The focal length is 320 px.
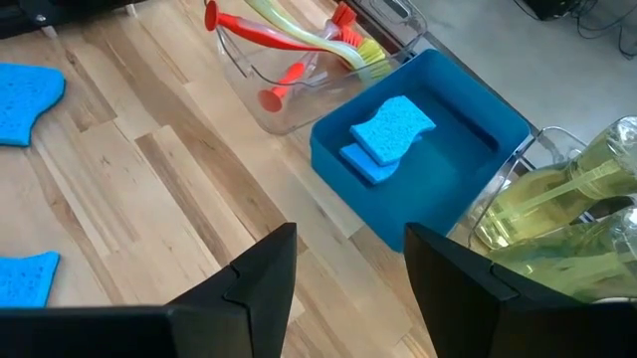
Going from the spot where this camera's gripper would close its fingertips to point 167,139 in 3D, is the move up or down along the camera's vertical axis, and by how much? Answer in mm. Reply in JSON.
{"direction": "up", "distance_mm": 66}

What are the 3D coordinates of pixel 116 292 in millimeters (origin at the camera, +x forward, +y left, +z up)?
(309, 201, -111)

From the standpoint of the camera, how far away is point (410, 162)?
1.471 ft

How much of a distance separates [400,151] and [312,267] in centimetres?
17.8

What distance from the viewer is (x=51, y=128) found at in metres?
0.37

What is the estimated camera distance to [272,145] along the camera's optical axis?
1.370 feet

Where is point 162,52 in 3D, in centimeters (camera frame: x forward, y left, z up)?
(44.9, 22.8, 17.8)

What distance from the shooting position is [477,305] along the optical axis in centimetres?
6.5

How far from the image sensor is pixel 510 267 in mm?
308

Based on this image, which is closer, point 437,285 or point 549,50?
point 437,285

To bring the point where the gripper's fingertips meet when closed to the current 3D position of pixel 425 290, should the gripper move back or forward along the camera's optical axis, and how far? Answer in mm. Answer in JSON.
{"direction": "back", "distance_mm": 20}

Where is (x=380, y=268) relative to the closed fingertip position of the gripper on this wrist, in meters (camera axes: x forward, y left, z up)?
(0.264, -0.054, -0.085)

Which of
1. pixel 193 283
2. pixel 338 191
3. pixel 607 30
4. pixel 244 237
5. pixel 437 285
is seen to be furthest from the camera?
pixel 607 30

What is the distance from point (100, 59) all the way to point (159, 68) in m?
0.07

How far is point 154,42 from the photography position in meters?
0.45

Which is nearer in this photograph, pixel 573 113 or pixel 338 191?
pixel 338 191

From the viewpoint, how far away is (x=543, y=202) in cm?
31.9

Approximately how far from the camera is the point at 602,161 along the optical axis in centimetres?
26.3

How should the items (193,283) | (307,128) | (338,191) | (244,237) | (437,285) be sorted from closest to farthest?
(437,285) → (193,283) → (244,237) → (338,191) → (307,128)

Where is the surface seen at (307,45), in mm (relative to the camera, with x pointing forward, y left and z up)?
(412, 23, 171)

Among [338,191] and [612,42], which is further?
[612,42]

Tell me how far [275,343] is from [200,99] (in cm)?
40.7

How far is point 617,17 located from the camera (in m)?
2.28

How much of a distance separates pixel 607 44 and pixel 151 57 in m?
2.97

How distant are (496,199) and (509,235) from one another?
0.04 metres

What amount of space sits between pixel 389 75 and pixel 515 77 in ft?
6.11

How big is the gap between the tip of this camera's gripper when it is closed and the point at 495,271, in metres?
0.05
